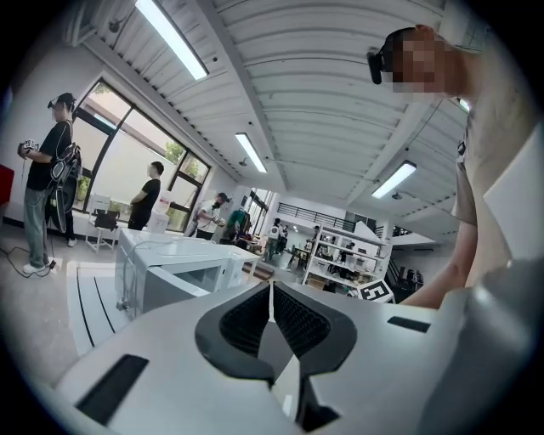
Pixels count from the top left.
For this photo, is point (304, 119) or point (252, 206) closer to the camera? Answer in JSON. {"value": "point (304, 119)"}
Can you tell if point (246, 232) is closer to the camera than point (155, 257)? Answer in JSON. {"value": false}
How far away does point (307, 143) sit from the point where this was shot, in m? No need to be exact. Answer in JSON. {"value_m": 2.2}
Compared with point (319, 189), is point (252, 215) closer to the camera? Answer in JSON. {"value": false}
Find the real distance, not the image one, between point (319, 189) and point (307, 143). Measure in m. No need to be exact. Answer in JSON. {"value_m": 2.0}
